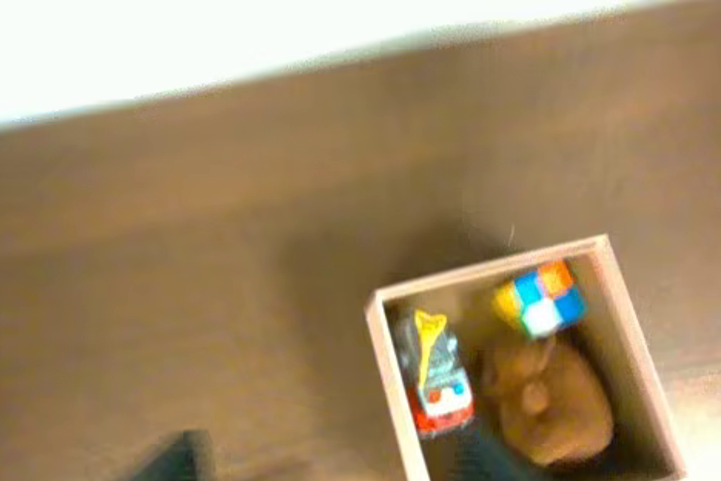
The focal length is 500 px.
[INFO] fingertips to the colourful cube (centimeters): 38
[INFO] required lateral move for the stuffed animal at (541, 386): right
